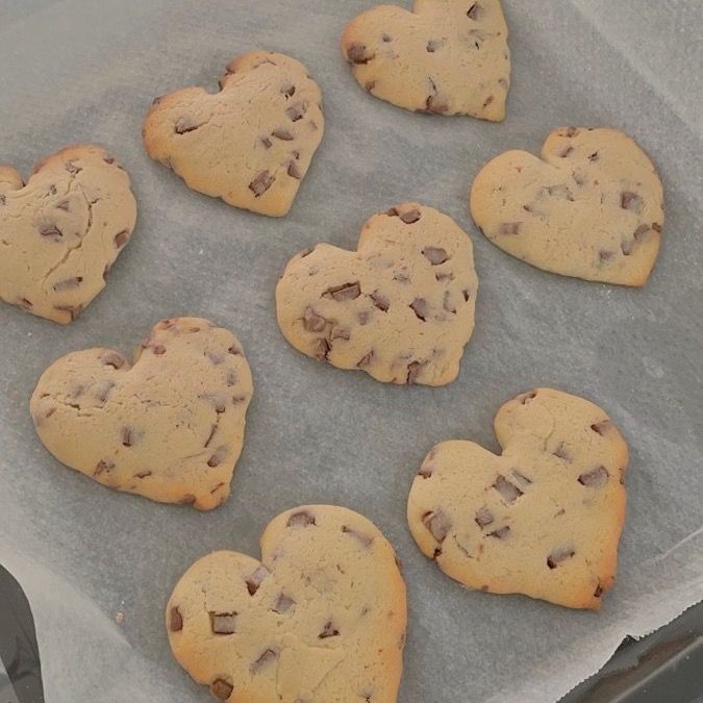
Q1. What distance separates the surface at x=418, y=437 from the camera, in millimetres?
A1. 529 millimetres or so.

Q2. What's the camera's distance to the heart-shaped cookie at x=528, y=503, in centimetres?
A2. Somewhere near 50.9 centimetres.

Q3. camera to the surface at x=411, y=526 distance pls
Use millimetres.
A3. Its depth is about 510 millimetres.

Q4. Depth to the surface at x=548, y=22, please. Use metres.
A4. It's roughly 0.611 metres from the lens.

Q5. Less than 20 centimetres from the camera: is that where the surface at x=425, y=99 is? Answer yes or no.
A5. no

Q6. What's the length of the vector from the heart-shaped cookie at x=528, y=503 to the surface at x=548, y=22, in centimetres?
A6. About 21.7 centimetres.

